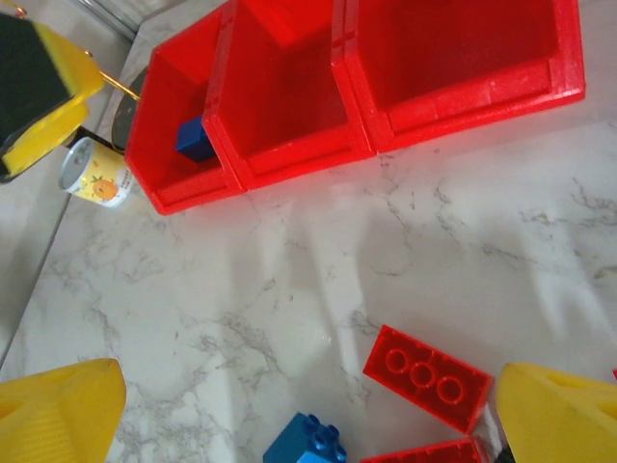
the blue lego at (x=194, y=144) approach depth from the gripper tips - 12.7 in
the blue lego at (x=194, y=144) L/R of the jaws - left
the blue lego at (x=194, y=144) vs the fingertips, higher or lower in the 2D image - higher
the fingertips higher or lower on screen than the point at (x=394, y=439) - higher
